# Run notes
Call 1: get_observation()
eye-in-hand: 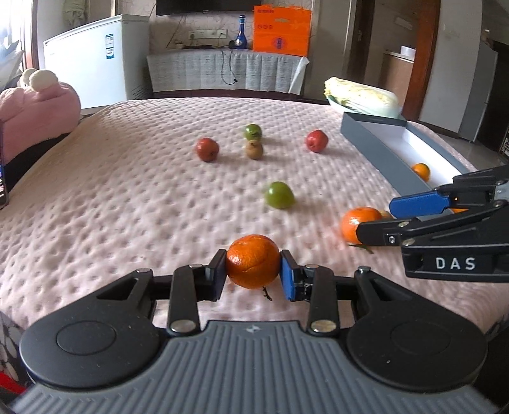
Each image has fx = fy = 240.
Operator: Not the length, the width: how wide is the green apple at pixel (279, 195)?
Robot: about 1.2 inches
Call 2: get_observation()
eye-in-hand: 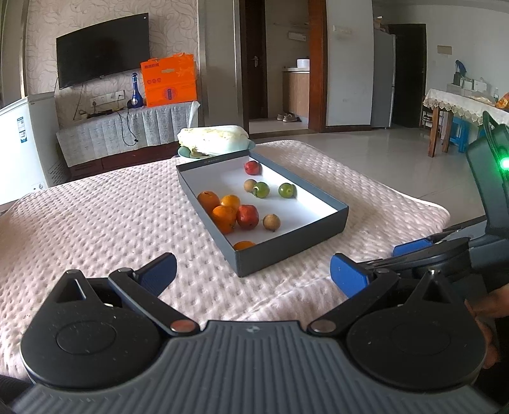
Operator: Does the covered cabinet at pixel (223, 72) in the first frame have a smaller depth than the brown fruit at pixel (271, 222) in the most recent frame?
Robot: no
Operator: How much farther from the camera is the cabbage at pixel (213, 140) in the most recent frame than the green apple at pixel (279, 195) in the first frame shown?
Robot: 13.6 inches
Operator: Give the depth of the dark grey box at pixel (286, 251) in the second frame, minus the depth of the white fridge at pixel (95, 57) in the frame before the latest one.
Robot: -37.1 inches
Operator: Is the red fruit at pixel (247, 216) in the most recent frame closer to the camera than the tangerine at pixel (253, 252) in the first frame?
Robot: no
